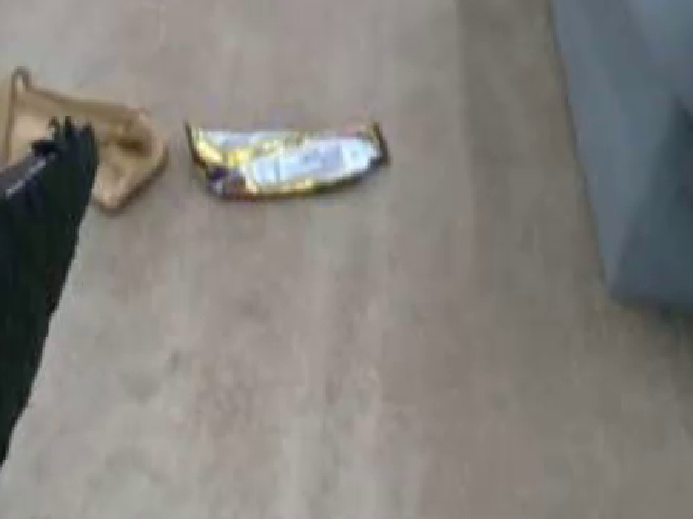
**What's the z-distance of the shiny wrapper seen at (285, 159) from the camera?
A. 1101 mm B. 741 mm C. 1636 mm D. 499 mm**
B.

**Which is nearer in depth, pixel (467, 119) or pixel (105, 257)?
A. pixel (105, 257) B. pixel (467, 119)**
A.

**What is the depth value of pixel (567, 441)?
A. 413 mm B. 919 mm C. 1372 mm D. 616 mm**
D.

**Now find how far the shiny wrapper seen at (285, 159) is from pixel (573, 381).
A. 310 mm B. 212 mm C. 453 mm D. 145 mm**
A.

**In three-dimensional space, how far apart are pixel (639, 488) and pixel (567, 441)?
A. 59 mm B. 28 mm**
A.

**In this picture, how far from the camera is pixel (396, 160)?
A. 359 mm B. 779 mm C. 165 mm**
B.

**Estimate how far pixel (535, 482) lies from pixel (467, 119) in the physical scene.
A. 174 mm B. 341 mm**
B.

